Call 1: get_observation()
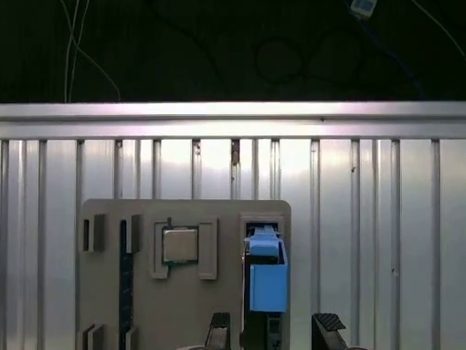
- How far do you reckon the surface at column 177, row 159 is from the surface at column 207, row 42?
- 37.7 in
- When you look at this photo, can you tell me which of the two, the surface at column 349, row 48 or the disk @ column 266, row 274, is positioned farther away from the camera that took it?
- the surface at column 349, row 48
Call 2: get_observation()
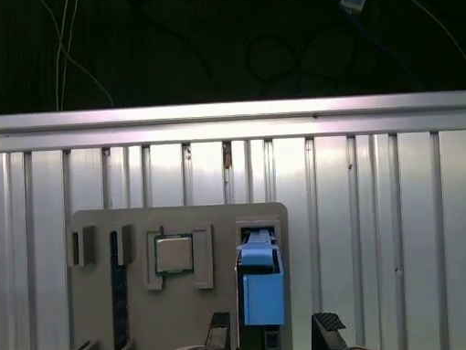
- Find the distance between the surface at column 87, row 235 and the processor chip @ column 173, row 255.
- 3.2 in
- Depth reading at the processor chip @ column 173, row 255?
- 13.1 in
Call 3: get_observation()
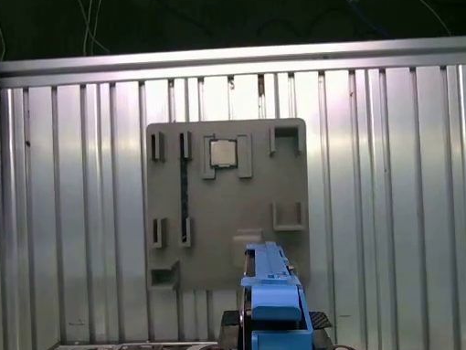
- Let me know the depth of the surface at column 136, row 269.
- 18.9 in
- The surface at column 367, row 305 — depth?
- 17.9 in
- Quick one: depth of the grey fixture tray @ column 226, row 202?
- 18.5 in
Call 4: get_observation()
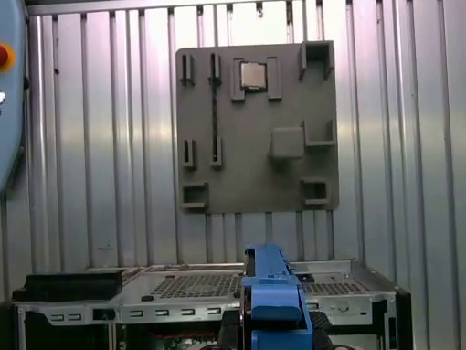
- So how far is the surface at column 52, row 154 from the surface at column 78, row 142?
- 1.6 in
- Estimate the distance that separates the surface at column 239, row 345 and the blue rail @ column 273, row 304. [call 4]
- 0.7 in
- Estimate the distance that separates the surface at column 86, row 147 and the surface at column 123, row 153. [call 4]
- 2.1 in
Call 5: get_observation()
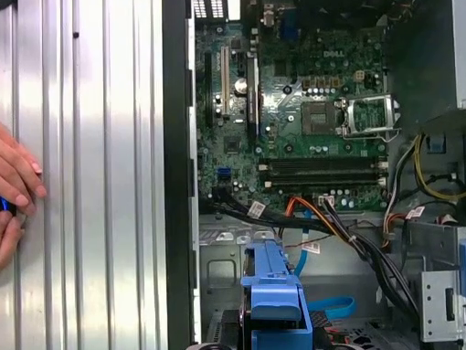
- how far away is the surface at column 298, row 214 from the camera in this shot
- 17.2 in
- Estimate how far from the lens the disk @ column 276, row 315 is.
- 4.8 in
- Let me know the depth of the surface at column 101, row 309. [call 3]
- 18.9 in
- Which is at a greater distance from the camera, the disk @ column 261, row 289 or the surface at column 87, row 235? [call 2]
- the surface at column 87, row 235
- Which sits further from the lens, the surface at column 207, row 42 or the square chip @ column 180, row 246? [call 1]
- the surface at column 207, row 42
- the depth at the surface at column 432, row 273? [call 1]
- 13.6 in
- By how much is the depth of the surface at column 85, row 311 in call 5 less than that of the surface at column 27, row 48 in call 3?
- 37.0 in
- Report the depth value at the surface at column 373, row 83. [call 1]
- 46.4 in
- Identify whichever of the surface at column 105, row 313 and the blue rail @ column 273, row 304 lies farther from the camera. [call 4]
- the surface at column 105, row 313
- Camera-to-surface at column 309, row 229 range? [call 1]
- 14.0 in
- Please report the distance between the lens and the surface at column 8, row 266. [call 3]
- 19.4 in
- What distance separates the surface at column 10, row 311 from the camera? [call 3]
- 19.3 in
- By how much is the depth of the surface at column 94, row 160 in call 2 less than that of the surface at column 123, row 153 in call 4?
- 5.1 in
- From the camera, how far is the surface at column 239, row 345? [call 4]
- 4.7 in
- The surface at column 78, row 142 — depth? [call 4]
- 19.7 in
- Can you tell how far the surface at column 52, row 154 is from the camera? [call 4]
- 19.7 in
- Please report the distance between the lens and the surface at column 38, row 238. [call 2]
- 14.2 in
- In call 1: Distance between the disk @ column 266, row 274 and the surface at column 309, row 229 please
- 6.6 in
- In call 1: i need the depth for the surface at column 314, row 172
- 14.3 in
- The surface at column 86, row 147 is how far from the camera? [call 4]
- 19.7 in
